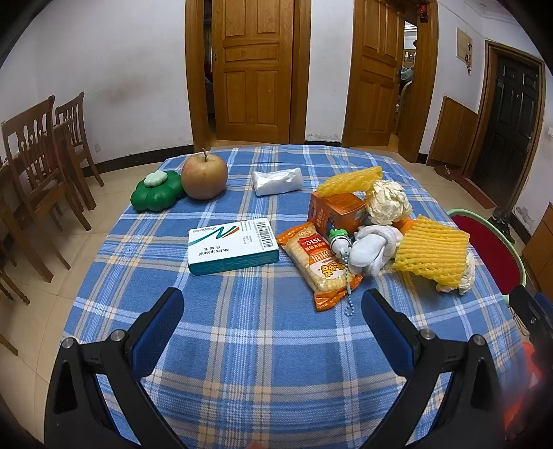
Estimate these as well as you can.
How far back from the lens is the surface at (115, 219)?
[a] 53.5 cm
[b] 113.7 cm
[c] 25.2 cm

b

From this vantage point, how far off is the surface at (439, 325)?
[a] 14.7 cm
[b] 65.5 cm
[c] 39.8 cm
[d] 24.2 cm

a

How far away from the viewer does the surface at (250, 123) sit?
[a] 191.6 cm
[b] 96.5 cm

a

